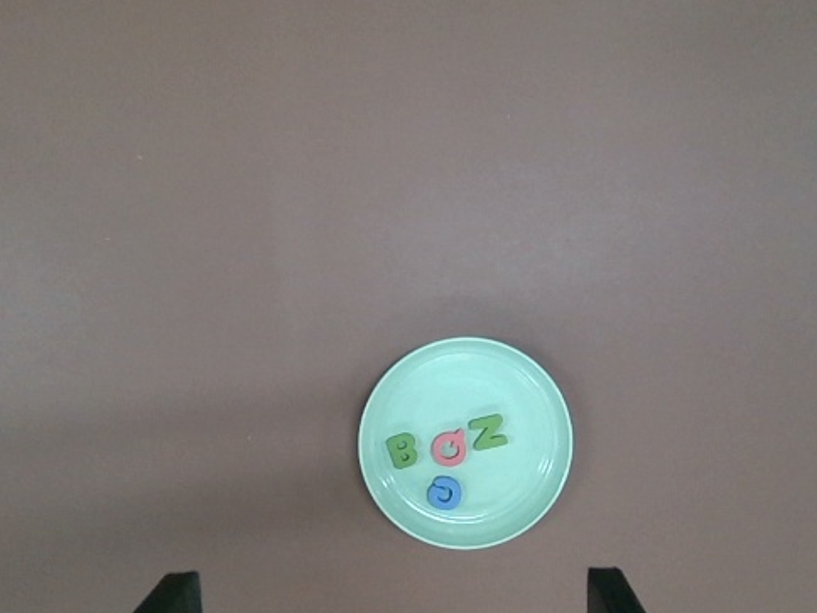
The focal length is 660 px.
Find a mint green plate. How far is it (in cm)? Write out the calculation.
Position in the image: (465, 429)
Opposite edges: (358, 443), (571, 443)
Size in pixels = 571 - 358 = 213 px
Physical size ≈ 19.7 cm
Distance from the camera = focal length * physical size / size in pixels = 660 * 19.7 / 213 = 61.0 cm
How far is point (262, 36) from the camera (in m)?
0.600
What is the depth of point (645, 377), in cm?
63.1
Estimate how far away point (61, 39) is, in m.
0.594
